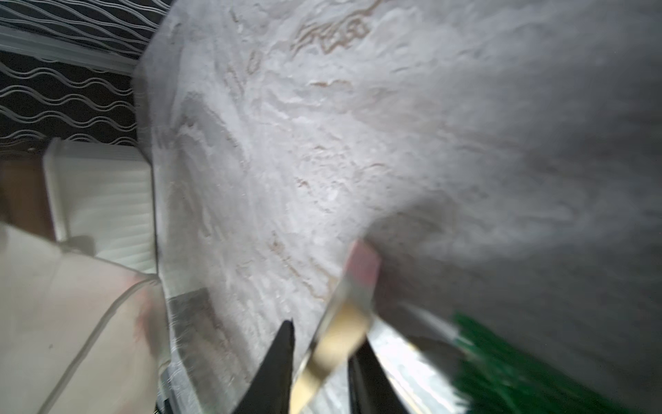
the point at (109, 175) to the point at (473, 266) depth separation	14 inches.
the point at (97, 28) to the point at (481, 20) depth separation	13 inches.
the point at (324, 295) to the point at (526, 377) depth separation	2 inches.
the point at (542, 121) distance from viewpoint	2 inches.
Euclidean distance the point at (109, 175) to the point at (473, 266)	22 inches.
